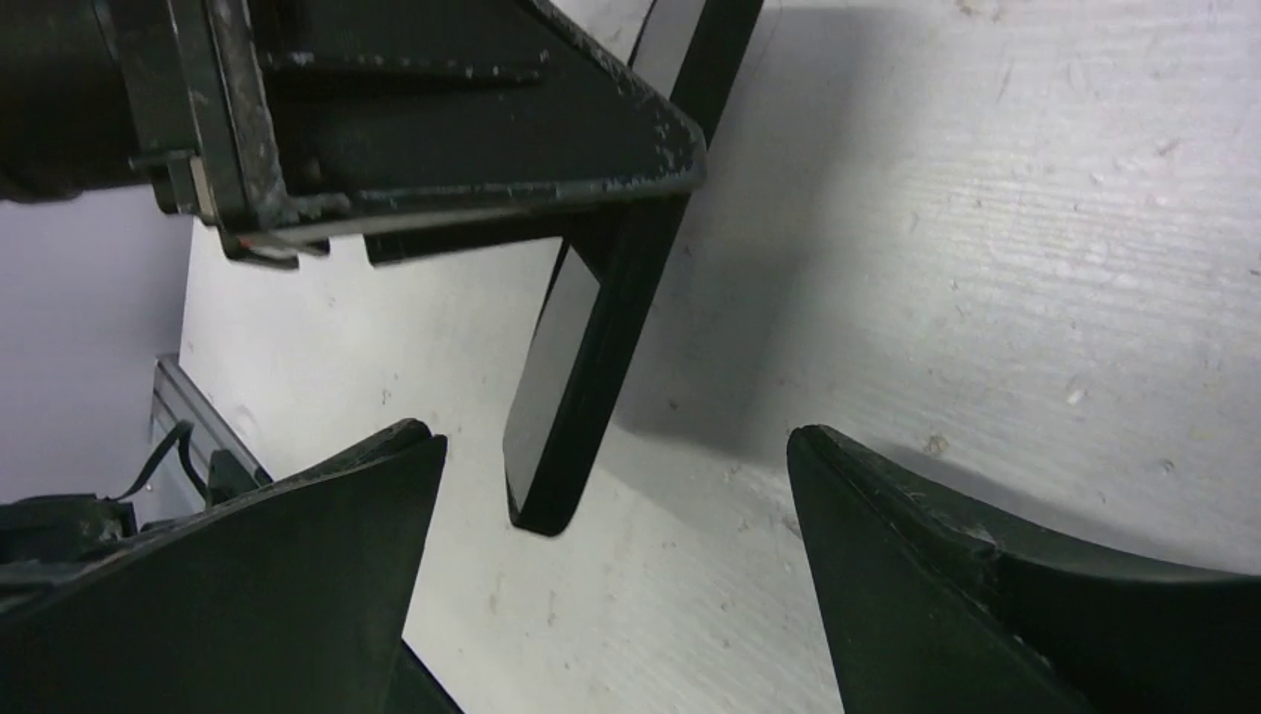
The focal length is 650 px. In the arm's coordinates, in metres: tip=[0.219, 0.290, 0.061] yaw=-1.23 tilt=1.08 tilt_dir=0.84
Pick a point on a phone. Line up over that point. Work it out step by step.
Phone: pixel (588, 374)
Where the gripper would land: (612, 435)
Error right in the image ≈ 0.005 m (as if seen from straight overhead; perspective puts the point's pixel left of the landing spot)
Error up in the image ≈ 0.014 m
Image right, in the arm's axes = (cos(yaw), sin(yaw)) = (cos(-1.23), sin(-1.23)) = (0.334, -0.942)
Image up, in the arm's axes = (-sin(yaw), cos(yaw)) = (0.942, 0.334)
Move = error right · image right + error up · image up = 0.005 · (0.334, -0.942) + 0.014 · (0.942, 0.334) = (0.015, 0.000) m
Goal = tip + move = (0.219, 0.290) + (0.015, 0.000) = (0.234, 0.290) m
Distance to move = √(0.015² + 0.000²) = 0.015 m
Lined up before moving (within 0.02 m)? 0.015 < 0.02, so yes
